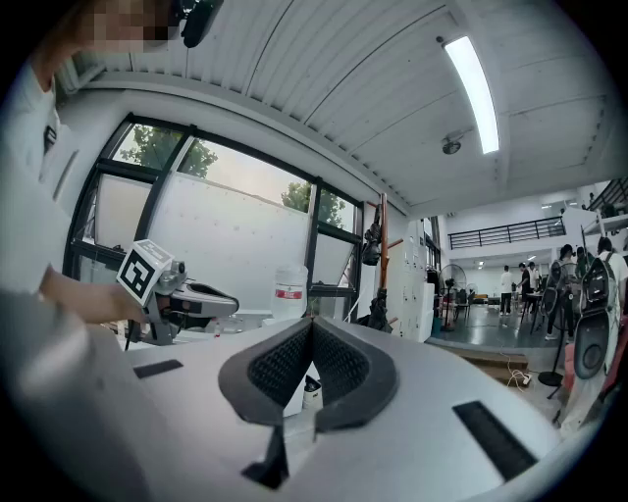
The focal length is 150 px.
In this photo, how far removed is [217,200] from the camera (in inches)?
51.21

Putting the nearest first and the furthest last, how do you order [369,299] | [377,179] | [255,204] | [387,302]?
[255,204]
[387,302]
[369,299]
[377,179]

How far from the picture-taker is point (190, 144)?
1138mm

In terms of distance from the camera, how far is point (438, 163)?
1.569 m

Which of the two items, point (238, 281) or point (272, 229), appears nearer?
point (238, 281)

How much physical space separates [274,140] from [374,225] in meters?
1.468

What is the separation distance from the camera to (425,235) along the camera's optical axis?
403.5cm

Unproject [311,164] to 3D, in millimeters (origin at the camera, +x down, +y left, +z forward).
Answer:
(-1052, 36, 1738)

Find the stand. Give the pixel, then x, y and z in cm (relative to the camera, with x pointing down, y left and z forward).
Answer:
[382,258], at (5.5, -33.1, 68.6)

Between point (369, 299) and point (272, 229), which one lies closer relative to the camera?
point (272, 229)

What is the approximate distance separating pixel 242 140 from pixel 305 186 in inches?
38.19

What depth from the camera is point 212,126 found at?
114.7 centimetres

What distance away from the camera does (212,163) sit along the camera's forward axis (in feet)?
4.214

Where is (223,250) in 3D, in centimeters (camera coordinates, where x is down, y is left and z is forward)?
(3.4, 88.0, 130.4)

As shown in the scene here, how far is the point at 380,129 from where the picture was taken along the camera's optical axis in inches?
53.22

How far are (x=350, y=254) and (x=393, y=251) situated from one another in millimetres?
698

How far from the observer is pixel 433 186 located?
2.062m

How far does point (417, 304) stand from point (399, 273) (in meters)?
0.700
